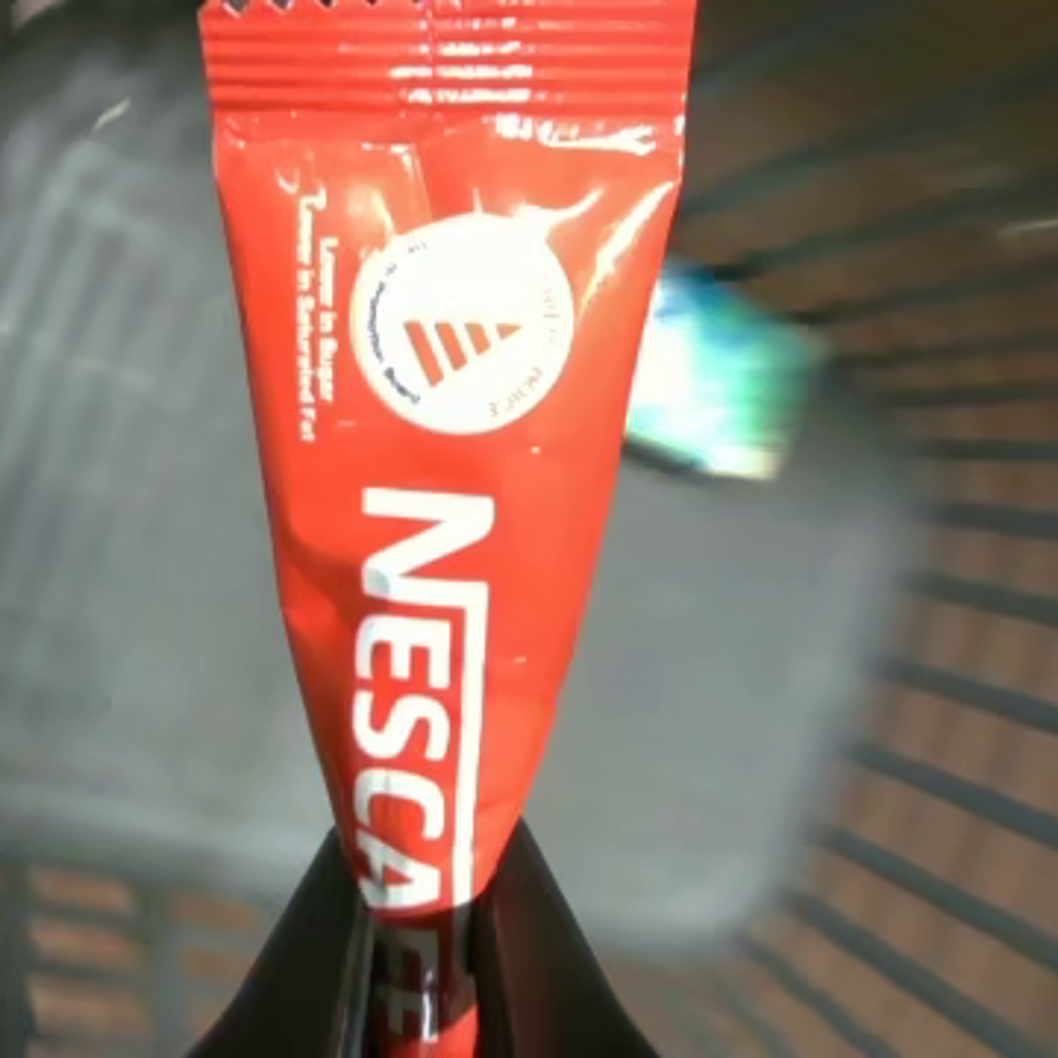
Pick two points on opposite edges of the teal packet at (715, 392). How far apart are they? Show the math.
Physical size ≈ 5.5 cm
Edges: (693, 468), (742, 302)
Apparent size = √((742 - 693)² + (468 - 302)²) = 173 px
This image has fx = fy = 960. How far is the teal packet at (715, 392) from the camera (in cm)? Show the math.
Distance from the camera = focal length · physical size / apparent size = 960 · 5.5 / 173 = 30.5 cm
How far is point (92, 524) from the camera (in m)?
0.262
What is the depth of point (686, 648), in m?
0.349
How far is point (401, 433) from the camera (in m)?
0.061
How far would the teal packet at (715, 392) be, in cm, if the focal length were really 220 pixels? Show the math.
Distance from the camera = focal length · physical size / apparent size = 220 · 5.5 / 173 = 7.0 cm
